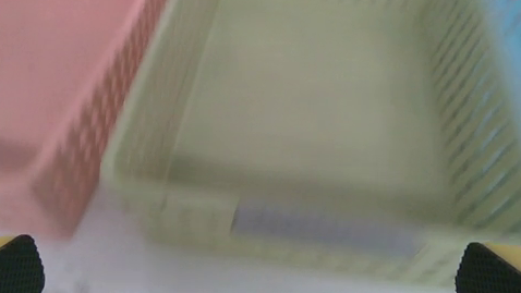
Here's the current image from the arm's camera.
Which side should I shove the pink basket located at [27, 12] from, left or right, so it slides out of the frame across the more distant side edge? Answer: left
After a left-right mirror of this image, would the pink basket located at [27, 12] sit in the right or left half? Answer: right
